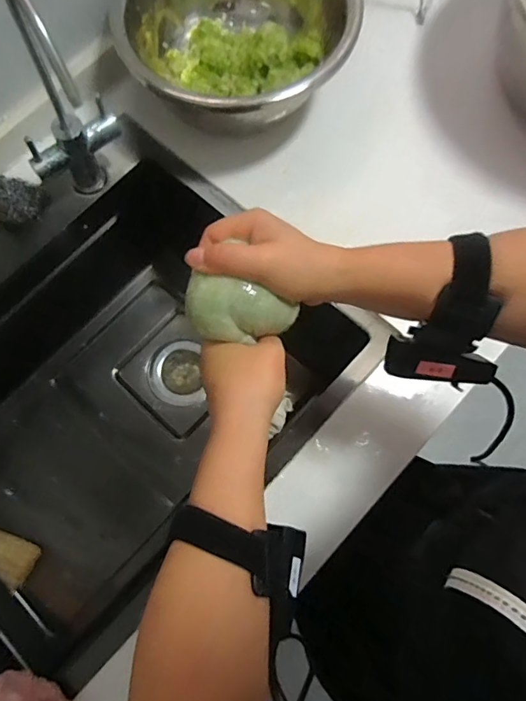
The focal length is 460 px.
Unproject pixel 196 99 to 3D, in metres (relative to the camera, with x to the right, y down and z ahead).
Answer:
(-0.075, -0.257, 0.479)

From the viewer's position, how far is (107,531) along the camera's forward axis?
634 mm

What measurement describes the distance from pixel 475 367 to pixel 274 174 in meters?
0.356

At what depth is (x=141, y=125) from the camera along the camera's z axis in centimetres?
57.7

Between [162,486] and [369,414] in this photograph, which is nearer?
[369,414]

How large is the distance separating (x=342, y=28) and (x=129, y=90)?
261 mm

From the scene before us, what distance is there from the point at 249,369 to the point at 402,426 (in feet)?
0.757

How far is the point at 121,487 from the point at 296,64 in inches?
23.80

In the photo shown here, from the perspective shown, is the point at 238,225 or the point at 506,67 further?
the point at 506,67

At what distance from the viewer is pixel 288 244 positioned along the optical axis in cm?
31.7

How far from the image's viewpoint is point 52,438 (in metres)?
0.660

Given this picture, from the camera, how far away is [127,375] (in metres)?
0.701

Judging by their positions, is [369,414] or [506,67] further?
[506,67]

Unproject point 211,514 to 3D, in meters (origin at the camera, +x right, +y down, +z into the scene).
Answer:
(-0.033, 0.097, 0.265)

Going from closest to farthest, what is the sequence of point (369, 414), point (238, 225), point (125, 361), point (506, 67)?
point (238, 225)
point (369, 414)
point (506, 67)
point (125, 361)

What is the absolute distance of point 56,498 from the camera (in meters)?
0.634

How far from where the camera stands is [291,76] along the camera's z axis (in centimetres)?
55.5

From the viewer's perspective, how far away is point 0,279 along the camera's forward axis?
0.520 meters

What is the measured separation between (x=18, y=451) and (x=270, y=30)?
2.176 ft

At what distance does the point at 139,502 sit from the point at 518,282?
55.3 cm

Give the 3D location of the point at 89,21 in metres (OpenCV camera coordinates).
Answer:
(-0.212, -0.388, 0.537)

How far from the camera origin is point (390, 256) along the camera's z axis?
325mm

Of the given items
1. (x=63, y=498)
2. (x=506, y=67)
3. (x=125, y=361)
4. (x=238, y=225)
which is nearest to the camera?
(x=238, y=225)
